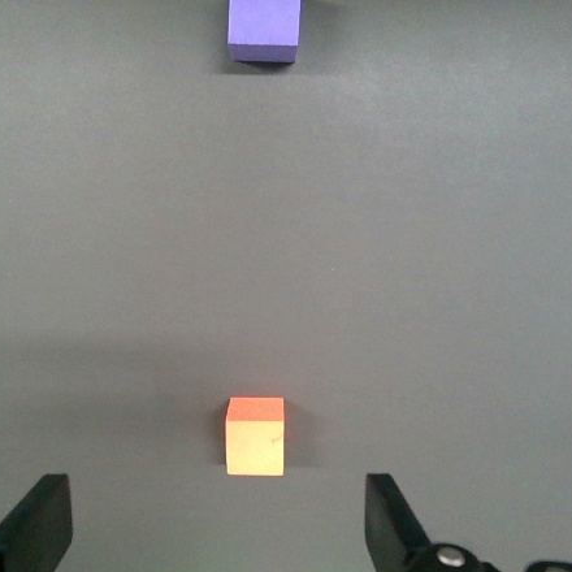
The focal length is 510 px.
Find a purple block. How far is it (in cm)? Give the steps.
Location: (264, 29)
Endpoints: (228, 31), (299, 31)
Apparent size = 299 - 228 = 71 px
Physical size ≈ 6.2 cm
Distance from the camera = focal length * physical size / apparent size = 510 * 6.2 / 71 = 44.5 cm
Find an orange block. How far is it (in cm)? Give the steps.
Location: (254, 438)
Endpoints: (254, 397), (254, 475)
Apparent size = 475 - 397 = 78 px
Physical size ≈ 8.3 cm
Distance from the camera = focal length * physical size / apparent size = 510 * 8.3 / 78 = 54.3 cm
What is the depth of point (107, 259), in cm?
54.7
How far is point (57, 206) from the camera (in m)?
0.54
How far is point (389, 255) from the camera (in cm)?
52.8
